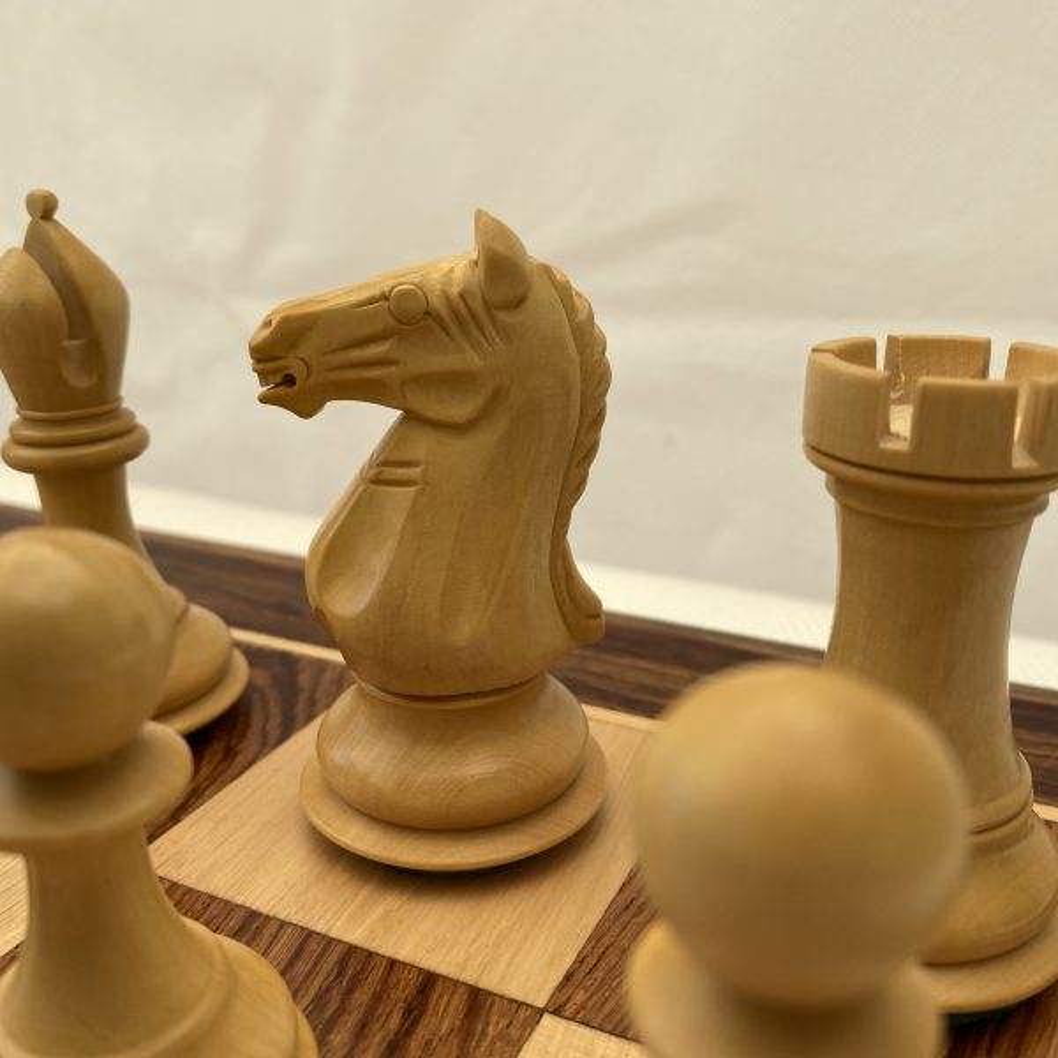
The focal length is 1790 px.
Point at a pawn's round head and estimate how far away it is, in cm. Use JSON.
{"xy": [797, 831], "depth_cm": 10.7}
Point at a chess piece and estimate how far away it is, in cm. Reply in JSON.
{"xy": [452, 556], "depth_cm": 17.2}
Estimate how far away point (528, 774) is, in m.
0.177
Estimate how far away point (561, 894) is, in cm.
17.2
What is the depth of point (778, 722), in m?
0.109
